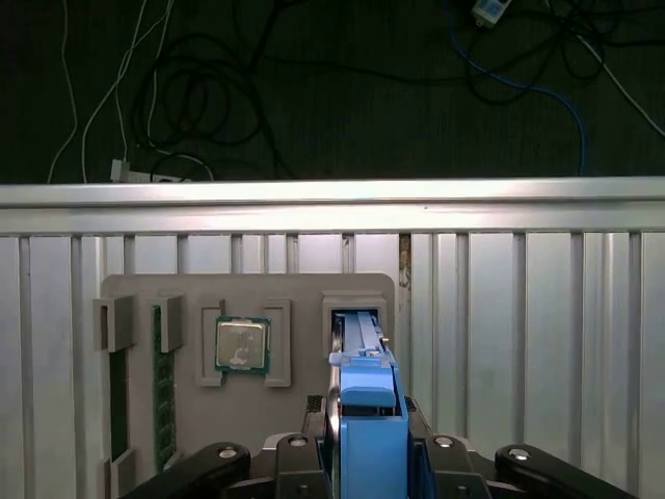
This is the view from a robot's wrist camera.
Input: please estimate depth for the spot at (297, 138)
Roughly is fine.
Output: Somewhere near 1.13 meters.
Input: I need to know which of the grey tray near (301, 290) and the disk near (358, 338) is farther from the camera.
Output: That would be the grey tray.
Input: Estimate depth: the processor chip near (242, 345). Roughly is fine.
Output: The processor chip near (242, 345) sits about 0.27 meters away.
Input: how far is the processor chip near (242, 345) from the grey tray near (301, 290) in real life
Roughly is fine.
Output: That's roughly 0.05 meters.
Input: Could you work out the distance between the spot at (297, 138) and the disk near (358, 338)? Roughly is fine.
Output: Somewhere around 1.02 meters.
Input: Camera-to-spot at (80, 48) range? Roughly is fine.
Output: 1.17 meters or so.
